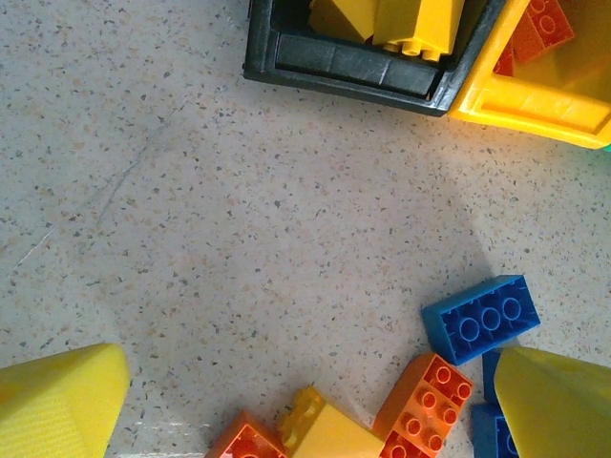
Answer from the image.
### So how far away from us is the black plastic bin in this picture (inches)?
about 7.5 inches

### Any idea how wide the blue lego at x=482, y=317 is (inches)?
about 1.4 inches

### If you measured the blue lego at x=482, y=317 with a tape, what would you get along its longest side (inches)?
about 2.7 inches

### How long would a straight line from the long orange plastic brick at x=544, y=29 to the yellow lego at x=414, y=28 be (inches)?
about 5.5 inches

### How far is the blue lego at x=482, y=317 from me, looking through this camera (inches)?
about 8.5 inches

